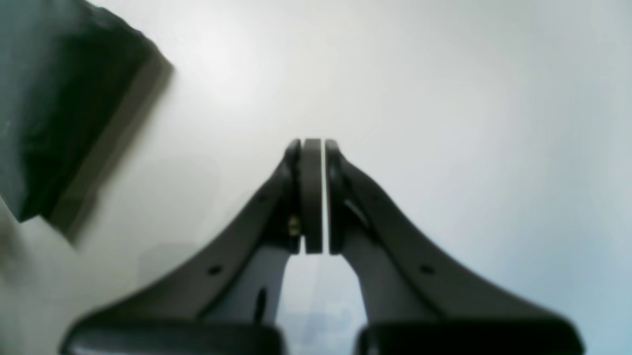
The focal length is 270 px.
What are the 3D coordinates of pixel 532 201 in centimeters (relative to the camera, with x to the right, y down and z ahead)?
(15.1, 1.7, 18.9)

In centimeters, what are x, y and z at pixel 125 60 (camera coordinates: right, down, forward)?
(-14.3, -8.7, 20.0)

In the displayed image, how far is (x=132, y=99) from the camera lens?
211mm

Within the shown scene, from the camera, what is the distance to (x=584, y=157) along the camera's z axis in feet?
0.609

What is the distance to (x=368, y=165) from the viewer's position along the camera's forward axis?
198 millimetres

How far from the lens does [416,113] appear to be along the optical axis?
0.195 meters

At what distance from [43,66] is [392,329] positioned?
0.860ft

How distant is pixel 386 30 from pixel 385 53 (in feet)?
0.054

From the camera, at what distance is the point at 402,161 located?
0.196m

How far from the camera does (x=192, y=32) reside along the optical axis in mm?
206

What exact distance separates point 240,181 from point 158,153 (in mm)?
68

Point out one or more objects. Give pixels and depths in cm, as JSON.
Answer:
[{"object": "shirt", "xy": [54, 108], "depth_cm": 18.5}]

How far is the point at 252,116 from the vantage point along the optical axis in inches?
7.92

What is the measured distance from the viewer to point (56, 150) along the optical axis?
7.60 inches

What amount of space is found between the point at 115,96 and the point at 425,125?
0.772 feet
